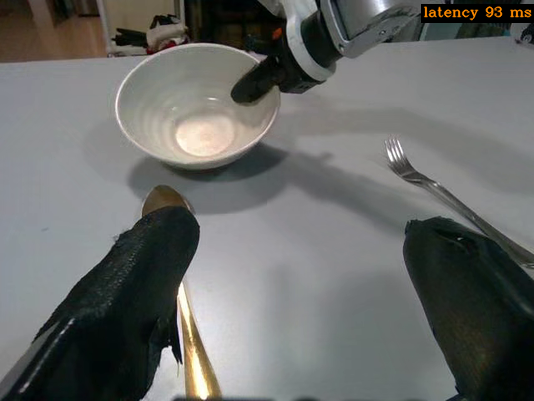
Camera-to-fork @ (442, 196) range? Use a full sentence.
The photo places the fork @ (442, 196) at a depth of 33.6 cm.
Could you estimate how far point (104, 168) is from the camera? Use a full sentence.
In camera coordinates, point (104, 168) has a depth of 33.8 cm.
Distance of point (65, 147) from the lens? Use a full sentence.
Seen from the camera, point (65, 147) lies at a depth of 36.1 cm.
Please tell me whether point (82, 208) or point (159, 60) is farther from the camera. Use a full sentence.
In this photo, of point (82, 208) and point (159, 60), the more distant one is point (159, 60).
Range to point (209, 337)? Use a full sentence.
Point (209, 337) appears at a camera distance of 22.1 cm.
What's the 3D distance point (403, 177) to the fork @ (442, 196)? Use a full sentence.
Between point (403, 177) and the fork @ (442, 196), the distance is 4.2 cm.
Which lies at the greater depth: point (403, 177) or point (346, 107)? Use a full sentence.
As for point (403, 177) and point (346, 107), the farther away is point (346, 107).
